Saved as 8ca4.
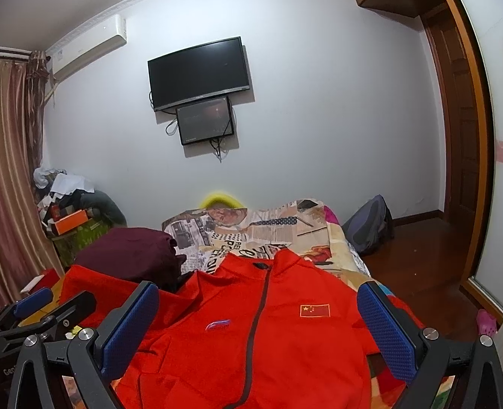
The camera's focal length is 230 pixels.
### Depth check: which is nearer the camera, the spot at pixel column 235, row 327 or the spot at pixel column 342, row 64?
spot at pixel column 235, row 327

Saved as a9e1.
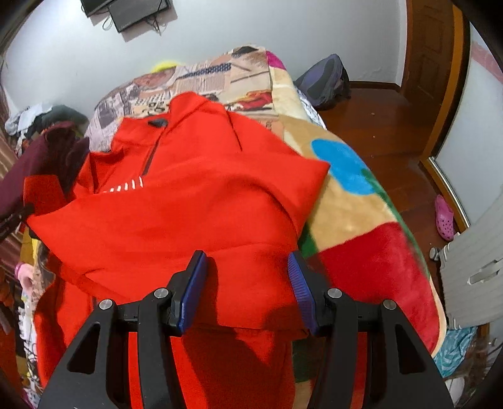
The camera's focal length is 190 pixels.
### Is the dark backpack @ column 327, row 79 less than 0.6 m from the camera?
Nope

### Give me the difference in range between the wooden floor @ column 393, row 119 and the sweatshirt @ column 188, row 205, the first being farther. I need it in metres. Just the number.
0.85

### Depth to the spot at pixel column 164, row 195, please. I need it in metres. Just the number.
0.18

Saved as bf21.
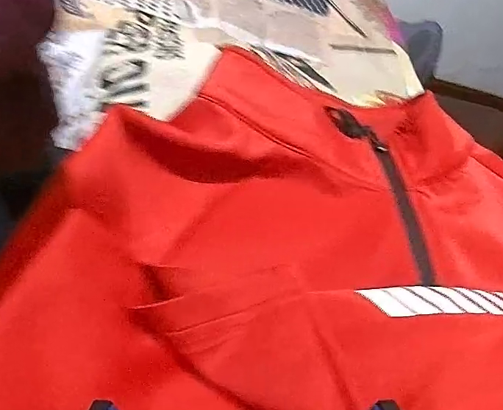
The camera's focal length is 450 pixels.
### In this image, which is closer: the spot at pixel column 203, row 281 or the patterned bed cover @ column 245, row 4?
spot at pixel column 203, row 281

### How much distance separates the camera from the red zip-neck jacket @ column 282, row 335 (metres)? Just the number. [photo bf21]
0.20

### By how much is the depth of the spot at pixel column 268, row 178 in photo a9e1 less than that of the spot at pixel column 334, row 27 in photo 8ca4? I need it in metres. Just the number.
1.22

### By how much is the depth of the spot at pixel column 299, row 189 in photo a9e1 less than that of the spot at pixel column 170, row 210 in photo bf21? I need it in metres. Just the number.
0.10

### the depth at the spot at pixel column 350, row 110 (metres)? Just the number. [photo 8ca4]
1.59

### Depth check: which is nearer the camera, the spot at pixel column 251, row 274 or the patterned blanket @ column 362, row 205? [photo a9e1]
spot at pixel column 251, row 274

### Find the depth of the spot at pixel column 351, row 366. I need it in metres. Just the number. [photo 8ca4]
0.25

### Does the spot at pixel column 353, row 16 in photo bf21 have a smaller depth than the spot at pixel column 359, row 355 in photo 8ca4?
Nope

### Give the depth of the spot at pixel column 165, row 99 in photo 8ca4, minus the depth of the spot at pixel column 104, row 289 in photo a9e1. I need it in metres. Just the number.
1.38

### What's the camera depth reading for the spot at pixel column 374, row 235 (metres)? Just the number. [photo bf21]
0.27

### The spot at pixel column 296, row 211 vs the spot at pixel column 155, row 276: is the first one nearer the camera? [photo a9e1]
Nope

